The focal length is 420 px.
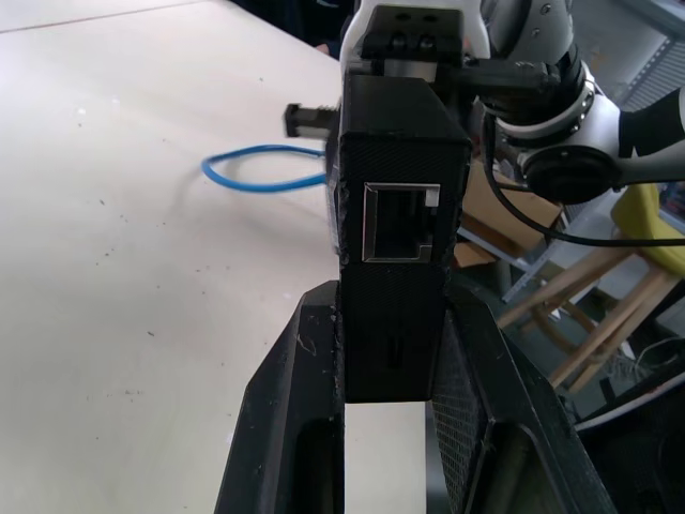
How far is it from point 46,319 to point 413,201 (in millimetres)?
181

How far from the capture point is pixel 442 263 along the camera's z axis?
3.12 inches

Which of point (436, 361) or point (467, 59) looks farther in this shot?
point (467, 59)

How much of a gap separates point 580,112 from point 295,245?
205mm

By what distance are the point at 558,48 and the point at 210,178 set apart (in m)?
0.235

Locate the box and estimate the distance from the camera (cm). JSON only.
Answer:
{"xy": [401, 224], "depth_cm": 7.8}

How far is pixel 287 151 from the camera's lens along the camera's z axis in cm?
38.7

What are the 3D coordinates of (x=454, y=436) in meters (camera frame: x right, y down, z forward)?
(0.019, 0.030, 0.072)

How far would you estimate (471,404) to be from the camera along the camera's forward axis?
63 millimetres

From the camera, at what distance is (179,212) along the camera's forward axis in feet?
0.885

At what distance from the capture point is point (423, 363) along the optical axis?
0.086m

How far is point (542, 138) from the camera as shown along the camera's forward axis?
0.283 meters

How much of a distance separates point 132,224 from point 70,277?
52 mm

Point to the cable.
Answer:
(257, 187)

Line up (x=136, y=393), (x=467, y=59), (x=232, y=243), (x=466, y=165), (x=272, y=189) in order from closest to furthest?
1. (x=466, y=165)
2. (x=467, y=59)
3. (x=136, y=393)
4. (x=232, y=243)
5. (x=272, y=189)

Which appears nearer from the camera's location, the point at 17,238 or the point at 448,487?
the point at 448,487

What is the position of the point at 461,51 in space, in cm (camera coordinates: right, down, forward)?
(4.0, -7.0, 14.1)

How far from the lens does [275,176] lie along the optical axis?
0.347 meters

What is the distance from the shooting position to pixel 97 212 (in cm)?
24.1
